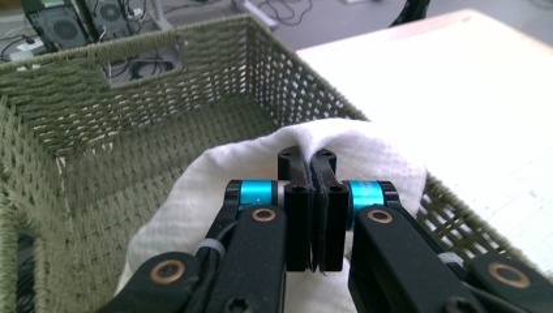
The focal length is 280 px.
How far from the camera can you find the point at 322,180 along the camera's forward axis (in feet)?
0.28

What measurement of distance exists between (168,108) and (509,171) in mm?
447

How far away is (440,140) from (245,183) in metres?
0.39

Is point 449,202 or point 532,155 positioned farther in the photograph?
point 532,155

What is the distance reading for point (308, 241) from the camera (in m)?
0.08

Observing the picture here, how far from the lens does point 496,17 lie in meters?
2.21

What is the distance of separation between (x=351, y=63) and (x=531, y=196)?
319mm

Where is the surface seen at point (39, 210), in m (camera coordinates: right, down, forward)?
(-0.179, 0.042, 0.213)

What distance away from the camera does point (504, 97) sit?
47.5cm

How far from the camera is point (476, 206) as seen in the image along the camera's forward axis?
1.066 feet

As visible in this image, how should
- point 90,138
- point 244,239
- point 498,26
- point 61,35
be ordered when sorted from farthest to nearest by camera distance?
point 61,35, point 498,26, point 90,138, point 244,239

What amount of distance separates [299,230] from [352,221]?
1.6cm

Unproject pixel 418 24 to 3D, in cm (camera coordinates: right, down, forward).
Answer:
(33.2, -30.6, 65.4)

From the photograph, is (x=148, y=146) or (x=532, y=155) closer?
(x=148, y=146)

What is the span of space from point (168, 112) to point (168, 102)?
16 millimetres

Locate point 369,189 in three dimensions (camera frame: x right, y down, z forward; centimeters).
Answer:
(2.8, 1.0, 8.3)

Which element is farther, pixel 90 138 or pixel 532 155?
pixel 532 155

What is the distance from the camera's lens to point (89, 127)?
31.3 centimetres

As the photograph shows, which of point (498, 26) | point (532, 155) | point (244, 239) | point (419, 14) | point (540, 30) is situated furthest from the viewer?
point (540, 30)

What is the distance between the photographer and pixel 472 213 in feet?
0.58

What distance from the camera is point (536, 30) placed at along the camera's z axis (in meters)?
2.11

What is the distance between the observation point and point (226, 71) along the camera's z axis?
1.192 feet

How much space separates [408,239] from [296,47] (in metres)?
1.76
